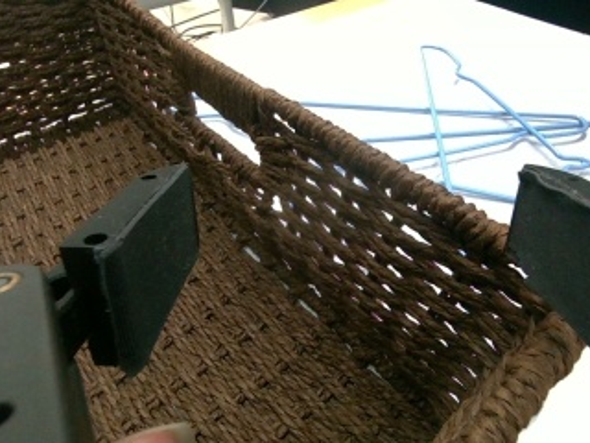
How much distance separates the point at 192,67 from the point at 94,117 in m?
0.18

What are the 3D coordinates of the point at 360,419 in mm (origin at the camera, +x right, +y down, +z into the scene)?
(31, 92, 183)

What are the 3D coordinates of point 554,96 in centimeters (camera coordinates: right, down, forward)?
(26.6, -12.8, 38.8)

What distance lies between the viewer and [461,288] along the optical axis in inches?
5.00

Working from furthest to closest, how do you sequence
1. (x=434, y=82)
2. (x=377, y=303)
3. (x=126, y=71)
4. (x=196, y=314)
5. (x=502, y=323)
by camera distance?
1. (x=434, y=82)
2. (x=126, y=71)
3. (x=196, y=314)
4. (x=377, y=303)
5. (x=502, y=323)

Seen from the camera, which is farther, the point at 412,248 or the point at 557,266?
the point at 412,248

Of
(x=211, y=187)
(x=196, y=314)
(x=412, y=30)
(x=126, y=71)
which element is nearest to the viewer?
(x=196, y=314)

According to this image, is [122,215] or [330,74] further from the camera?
[330,74]

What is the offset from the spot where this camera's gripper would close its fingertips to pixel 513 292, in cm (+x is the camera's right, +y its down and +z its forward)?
(5.0, 2.5, 0.5)

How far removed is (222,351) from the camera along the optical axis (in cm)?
21.1

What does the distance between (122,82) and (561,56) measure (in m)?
0.48

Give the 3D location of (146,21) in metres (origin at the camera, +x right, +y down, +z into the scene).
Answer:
(-0.088, -0.120, 0.246)

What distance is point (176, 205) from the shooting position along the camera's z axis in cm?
9.2

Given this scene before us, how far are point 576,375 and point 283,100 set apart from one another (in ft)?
0.66

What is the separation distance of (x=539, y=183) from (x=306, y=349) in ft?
0.51

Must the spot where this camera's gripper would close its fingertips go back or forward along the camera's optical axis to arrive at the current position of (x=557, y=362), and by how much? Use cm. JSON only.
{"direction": "back", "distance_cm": 2.5}

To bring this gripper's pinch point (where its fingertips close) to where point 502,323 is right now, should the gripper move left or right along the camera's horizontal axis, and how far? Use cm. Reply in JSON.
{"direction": "right", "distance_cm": 5.1}

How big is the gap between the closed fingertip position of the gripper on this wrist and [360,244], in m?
0.06

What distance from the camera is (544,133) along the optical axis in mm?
344

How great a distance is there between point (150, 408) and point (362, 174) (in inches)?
5.78

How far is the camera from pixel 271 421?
18.5 cm

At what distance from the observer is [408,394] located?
7.35 inches

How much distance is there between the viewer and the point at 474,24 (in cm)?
52.3

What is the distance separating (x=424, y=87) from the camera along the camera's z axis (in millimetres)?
406

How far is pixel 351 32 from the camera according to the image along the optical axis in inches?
19.98

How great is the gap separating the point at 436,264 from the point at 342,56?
1.265 feet

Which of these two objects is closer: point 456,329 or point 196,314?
point 456,329
